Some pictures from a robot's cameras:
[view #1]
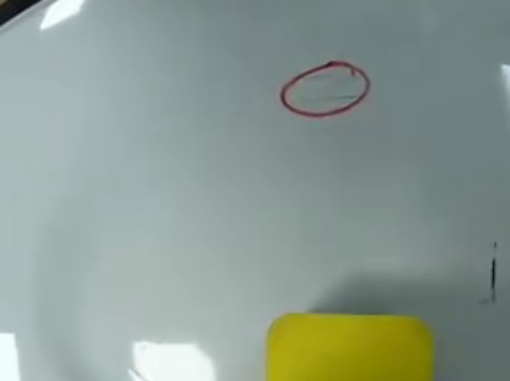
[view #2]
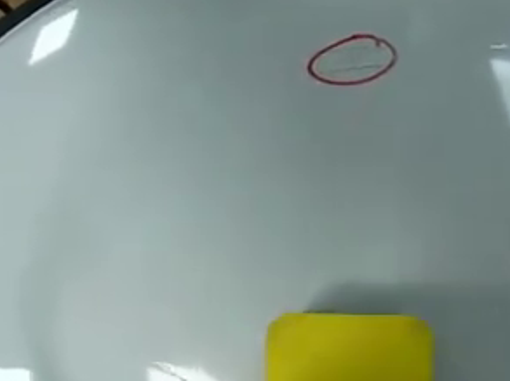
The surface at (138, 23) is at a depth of 20 cm.
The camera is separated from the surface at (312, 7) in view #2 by 17 cm.
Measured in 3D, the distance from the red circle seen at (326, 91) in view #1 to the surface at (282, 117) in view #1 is 2 cm.
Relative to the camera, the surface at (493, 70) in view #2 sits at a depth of 14 cm.
